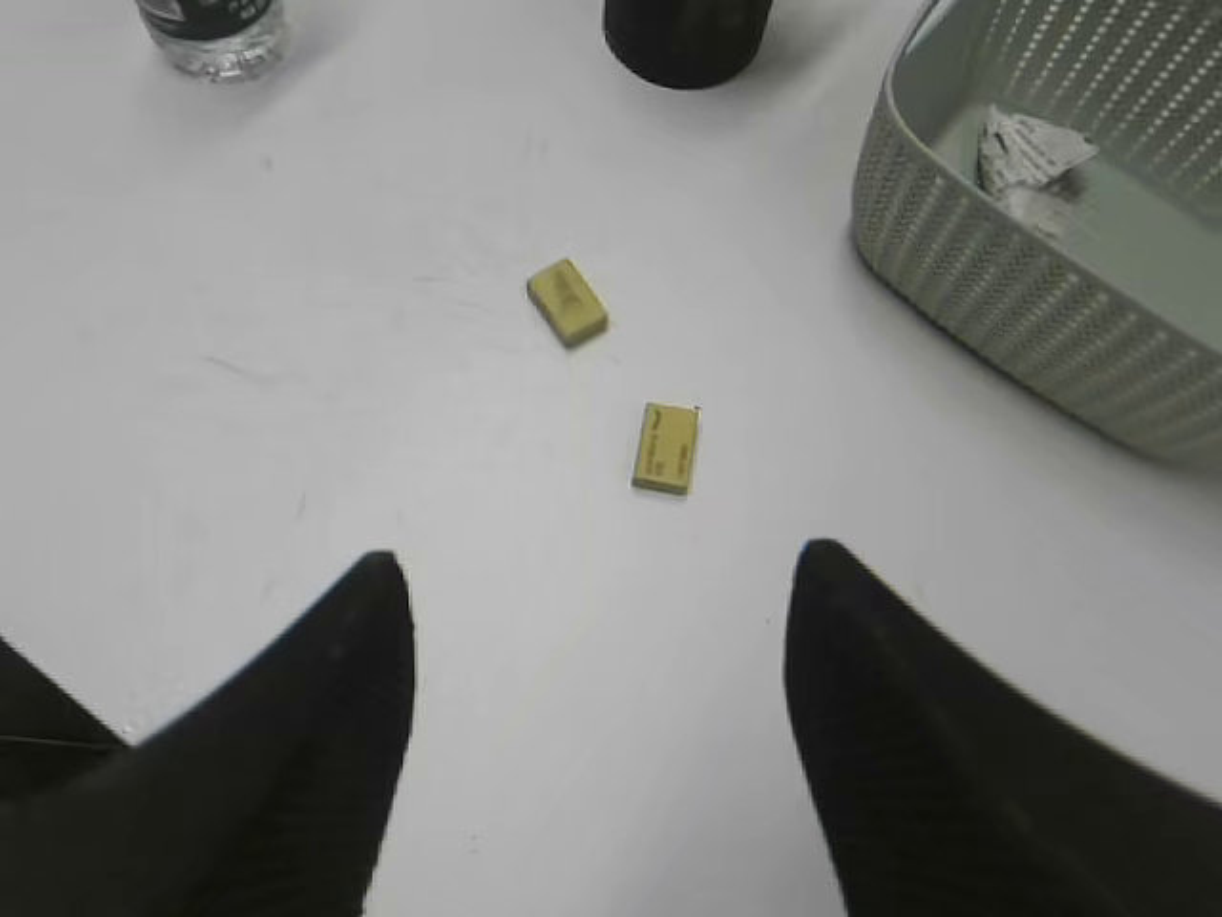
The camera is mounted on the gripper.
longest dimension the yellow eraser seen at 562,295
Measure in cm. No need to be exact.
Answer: 3
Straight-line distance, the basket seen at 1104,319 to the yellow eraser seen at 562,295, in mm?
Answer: 194
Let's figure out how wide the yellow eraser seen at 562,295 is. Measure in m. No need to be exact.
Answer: 0.02
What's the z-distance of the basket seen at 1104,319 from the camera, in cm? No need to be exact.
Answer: 31
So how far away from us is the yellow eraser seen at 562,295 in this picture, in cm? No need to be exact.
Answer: 37
